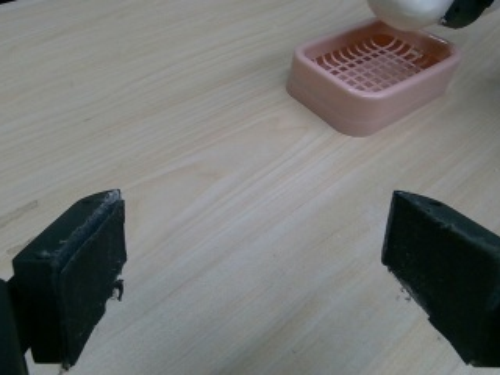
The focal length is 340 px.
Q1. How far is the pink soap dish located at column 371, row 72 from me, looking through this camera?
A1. 10.9 in

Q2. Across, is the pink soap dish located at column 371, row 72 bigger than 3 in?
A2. Yes

